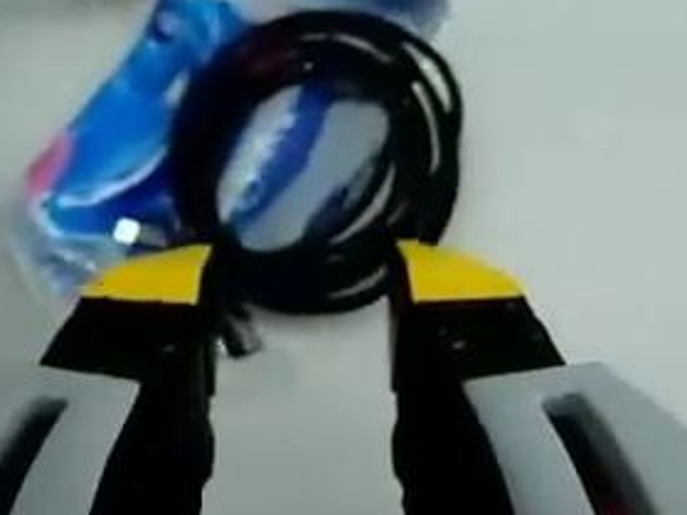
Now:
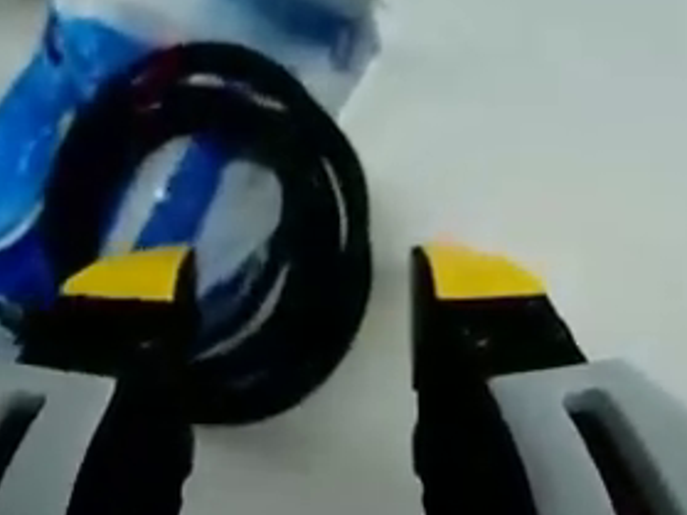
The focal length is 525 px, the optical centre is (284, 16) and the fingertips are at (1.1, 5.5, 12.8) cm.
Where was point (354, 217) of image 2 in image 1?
[446, 141]
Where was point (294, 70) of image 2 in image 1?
[397, 24]
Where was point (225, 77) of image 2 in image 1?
[339, 34]
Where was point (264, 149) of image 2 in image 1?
[372, 87]
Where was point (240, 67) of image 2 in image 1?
[351, 27]
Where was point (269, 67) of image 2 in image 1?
[377, 24]
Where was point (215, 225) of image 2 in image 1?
[326, 151]
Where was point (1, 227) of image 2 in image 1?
[126, 169]
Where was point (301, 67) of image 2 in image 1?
[401, 23]
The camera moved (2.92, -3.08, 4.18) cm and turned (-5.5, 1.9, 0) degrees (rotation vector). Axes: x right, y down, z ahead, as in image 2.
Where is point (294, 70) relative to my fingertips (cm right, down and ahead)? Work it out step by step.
Match in image 1: (397, 24)
Lens distortion: small
With the camera's turn undone = (397, 24) rotated by (5.5, -1.9, 0) degrees = (379, -26)
Disparity in y = -26 - 70 = -96 px
Pixels from centre = -26 - 16 = -42 px
Depth = (focal length × move down - pixels from centre × move ahead) / disparity = (525 × (-3.08) - (-42) × 4.18) / (-96) = (-1617 - (-175.56)) / (-96) = -1441.44 / (-96) = 15.0 cm
Right of the camera = (x - centre x) × depth / focal length = (294 - 284) × 15.0 / 525 = 0.3 cm
Down from the camera = (y - centre y) × depth / focal length = (70 - 16) × 15.0 / 525 = 1.5 cm
From the fingertips = (right, down, depth) - fingertips = (0.3, 1.5, 15.0) - (1.1, 5.5, 12.8) = (-0.8, -4.0, 2.2) cm
Between the fingers? no
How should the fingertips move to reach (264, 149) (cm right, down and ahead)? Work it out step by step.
Match in image 1: (372, 87)
Lens distortion: small
With the camera's turn undone = (372, 87) rotated by (5.5, -1.9, 0) degrees = (354, 36)
Disparity in y = 36 - 149 = -113 px
Pixels from centre = 36 - 16 = 20 px
Depth = (focal length × move down - pixels from centre × move ahead) / disparity = (525 × (-3.08) - 20 × 4.18) / (-113) = (-1617 - 83.6) / (-113) = -1700.6 / (-113) = 15.0 cm
Right of the camera = (x - centre x) × depth / focal length = (264 - 284) × 15.0 / 525 = -0.6 cm
Down from the camera = (y - centre y) × depth / focal length = (149 - 16) × 15.0 / 525 = 3.8 cm
From the fingertips = (right, down, depth) - fingertips = (-0.6, 3.8, 15.0) - (1.1, 5.5, 12.8) = (-1.7, -1.7, 2.2) cm
Between the fingers? no
